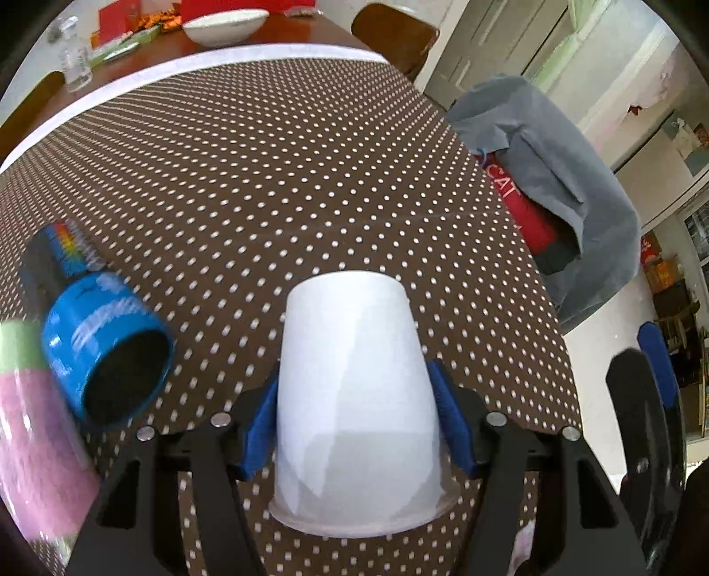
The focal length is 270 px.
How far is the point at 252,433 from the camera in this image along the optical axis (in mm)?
70

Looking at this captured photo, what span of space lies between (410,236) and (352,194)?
5.4 cm

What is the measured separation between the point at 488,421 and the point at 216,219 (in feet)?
0.613

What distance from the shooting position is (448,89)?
1.609 meters

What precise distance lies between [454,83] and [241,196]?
7.394 ft

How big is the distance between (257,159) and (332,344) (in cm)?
17.7

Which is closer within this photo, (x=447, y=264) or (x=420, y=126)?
(x=447, y=264)

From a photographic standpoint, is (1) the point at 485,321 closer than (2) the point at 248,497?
No

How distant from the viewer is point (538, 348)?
0.616 feet

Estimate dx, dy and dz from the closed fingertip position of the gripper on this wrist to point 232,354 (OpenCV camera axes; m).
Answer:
(-0.068, -0.003, 0.007)

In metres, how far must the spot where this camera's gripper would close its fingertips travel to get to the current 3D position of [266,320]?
0.058

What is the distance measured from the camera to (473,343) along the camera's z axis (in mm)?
174

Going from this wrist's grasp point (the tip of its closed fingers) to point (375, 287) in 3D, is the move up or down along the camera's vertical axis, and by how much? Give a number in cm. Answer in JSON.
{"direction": "up", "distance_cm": 3.8}

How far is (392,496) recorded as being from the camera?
60 mm

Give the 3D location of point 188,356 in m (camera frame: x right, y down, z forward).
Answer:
(-0.094, 0.033, 0.130)

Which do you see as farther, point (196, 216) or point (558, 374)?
point (558, 374)

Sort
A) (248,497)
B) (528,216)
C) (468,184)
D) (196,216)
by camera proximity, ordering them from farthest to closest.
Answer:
(528,216), (468,184), (196,216), (248,497)

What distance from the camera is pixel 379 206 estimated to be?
199 millimetres

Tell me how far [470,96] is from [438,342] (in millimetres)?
559

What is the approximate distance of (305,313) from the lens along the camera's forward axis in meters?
0.100

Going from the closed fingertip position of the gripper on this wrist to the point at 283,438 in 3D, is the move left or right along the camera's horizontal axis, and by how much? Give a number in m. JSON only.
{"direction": "left", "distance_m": 0.023}

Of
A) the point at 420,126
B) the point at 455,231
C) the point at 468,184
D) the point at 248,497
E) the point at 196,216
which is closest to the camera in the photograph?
the point at 248,497

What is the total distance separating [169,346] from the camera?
113 mm

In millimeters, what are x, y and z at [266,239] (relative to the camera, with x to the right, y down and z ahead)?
(-58, -37, 166)

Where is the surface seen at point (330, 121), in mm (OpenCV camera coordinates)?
(-25, -171, 225)

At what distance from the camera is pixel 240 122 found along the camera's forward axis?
20.2cm

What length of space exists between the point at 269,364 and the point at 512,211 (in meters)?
0.475
